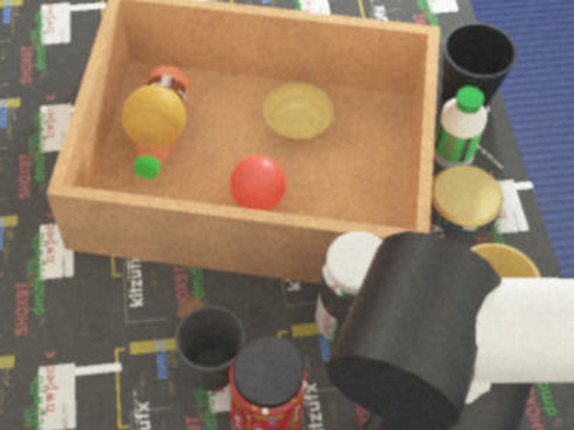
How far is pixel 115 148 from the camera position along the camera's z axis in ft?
3.785

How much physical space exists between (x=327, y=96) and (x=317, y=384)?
1.208ft

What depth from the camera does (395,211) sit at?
3.678 feet

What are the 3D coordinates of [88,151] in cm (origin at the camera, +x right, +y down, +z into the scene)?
(-22.9, -7.4, 107.4)

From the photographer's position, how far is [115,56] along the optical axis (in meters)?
1.144

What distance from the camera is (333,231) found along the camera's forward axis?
96.9cm

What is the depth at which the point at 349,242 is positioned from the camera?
94.0 centimetres

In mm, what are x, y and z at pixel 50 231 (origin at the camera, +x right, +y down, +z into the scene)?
(-276, 19, 1092)

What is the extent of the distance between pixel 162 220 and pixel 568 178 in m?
1.191

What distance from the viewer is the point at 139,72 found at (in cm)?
121.8

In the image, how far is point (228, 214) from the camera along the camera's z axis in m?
0.973

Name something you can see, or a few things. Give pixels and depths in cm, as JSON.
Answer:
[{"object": "bowl", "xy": [297, 111], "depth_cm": 118.9}, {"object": "cup", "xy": [210, 346], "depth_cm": 101.3}, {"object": "ball", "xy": [257, 184], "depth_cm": 106.1}]

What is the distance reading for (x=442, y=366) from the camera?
672 mm

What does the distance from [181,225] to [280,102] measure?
263mm

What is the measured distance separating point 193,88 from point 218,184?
0.502 feet
